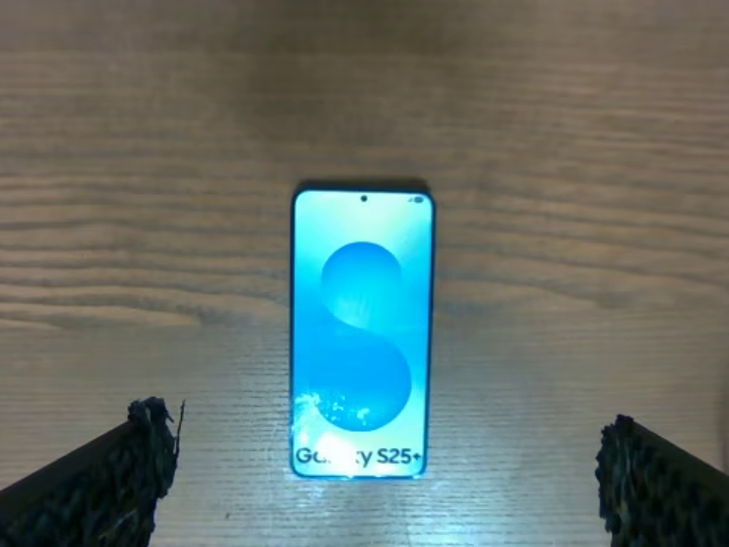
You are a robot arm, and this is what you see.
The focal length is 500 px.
distance camera to the spot at pixel <389, 213>	25.6 cm.
distance the spot at pixel <427, 63> to the spot at pixel <69, 134>	18.9 cm.
Distance (the spot at pixel <190, 447>, the spot at pixel <389, 213>)	16.8 cm.
true distance the spot at pixel <427, 347> to the spot at pixel <492, 180>	9.7 cm.
sensor-to-spot at pixel <47, 246> distance	26.4 cm.
lens-to-spot at pixel <492, 180> distance	26.4 cm.
